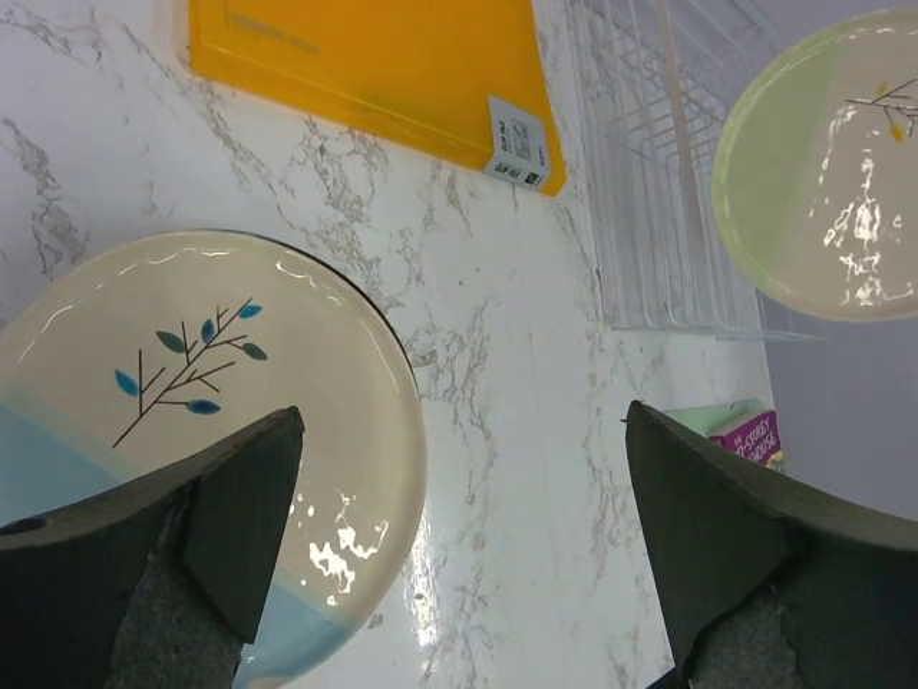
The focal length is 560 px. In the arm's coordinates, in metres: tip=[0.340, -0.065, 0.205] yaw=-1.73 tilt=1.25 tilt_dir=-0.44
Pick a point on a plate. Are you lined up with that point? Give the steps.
Plate: pixel (814, 197)
Where the gripper would land if it went straight down: (225, 460)
Gap right in the picture ≈ 0.335 m
Gap up in the picture ≈ 0.192 m
Picture right, in the arm's axes = (cos(yaw), sin(yaw)) = (cos(-1.73), sin(-1.73)) = (-0.159, -0.987)
Picture up, in the arm's axes = (-sin(yaw), cos(yaw)) = (0.987, -0.159)
Move = gap right × picture right + gap up × picture up = 0.335 × (-0.159, -0.987) + 0.192 × (0.987, -0.159) = (0.136, -0.361) m
Target = tip + move = (0.340, -0.065) + (0.136, -0.361) = (0.476, -0.426) m
Distance to move = √(0.136² + (-0.361)²) = 0.386 m
Lined up (within 0.02 m)? 0.386 ≥ 0.02, so no
